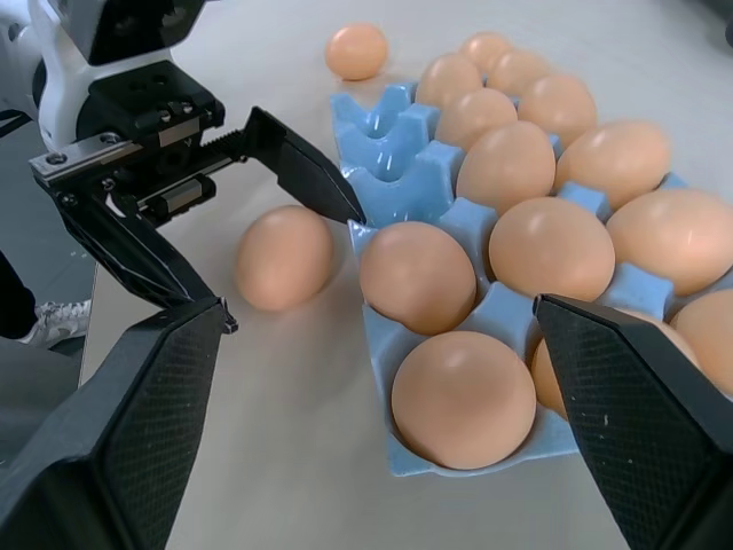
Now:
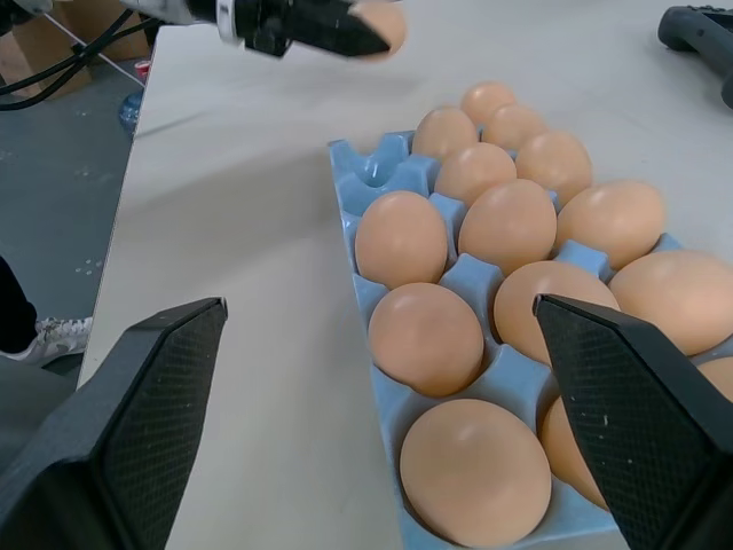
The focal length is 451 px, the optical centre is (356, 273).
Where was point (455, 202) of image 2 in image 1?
[453, 148]
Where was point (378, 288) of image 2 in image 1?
[373, 231]
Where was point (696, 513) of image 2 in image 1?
on the gripper
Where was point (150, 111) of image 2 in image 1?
hidden
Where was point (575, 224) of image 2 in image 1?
[575, 166]
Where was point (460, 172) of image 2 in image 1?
[460, 118]
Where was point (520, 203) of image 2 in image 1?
[518, 144]
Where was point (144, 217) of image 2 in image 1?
hidden
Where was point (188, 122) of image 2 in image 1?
hidden
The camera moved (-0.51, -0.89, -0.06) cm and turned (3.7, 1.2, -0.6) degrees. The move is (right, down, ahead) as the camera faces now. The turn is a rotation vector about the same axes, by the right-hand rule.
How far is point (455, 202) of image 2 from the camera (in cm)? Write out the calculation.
Match in image 1: (453, 148)
Lens distortion: small
With the camera's turn undone = (453, 148) rotated by (-3.7, -1.2, 0.6) degrees = (443, 180)
Parallax in y = 180 − 202 = -22 px
Pixels from centre = 180 − 273 = -93 px
Depth = (focal length × move down − pixels from centre × move ahead) / parallax = (451 × (-0.89) − (-93) × (-0.06)) / (-22) = (-401.39 − 5.58) / (-22) = -406.97 / (-22) = 18.5 cm
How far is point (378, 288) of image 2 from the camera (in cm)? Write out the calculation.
Match in image 1: (373, 231)
Lens distortion: small
With the camera's turn undone = (373, 231) rotated by (-3.7, -1.2, 0.6) degrees = (364, 260)
Parallax in y = 260 − 288 = -28 px
Pixels from centre = 260 − 273 = -13 px
Depth = (focal length × move down − pixels from centre × move ahead) / parallax = (451 × (-0.89) − (-13) × (-0.06)) / (-28) = (-401.39 − 0.78) / (-28) = -402.17 / (-28) = 14.4 cm
